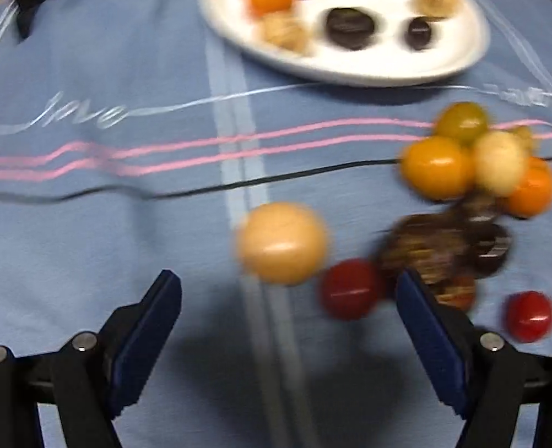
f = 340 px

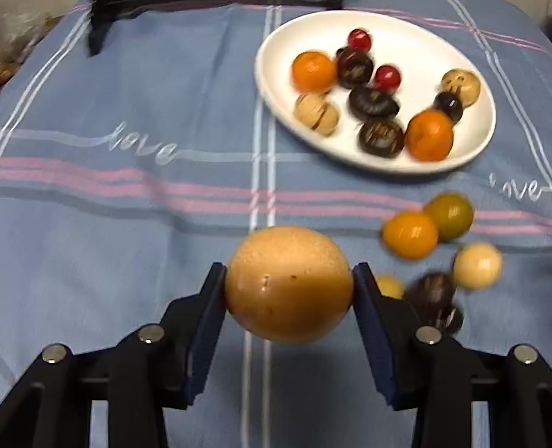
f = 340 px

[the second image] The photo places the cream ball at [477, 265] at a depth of 0.218 meters.
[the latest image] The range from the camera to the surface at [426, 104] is 0.322 meters.
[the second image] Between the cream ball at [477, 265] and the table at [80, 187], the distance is 0.334 meters.
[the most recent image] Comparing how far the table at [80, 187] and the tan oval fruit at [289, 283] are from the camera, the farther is the table.
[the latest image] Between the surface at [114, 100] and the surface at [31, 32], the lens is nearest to the surface at [114, 100].
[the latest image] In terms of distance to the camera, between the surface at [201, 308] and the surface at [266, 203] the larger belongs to the surface at [266, 203].
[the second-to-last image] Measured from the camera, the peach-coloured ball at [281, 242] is 0.157 meters away.
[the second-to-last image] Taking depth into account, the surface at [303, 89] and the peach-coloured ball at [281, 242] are 0.126 meters apart.
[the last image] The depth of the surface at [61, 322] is 0.214 meters.
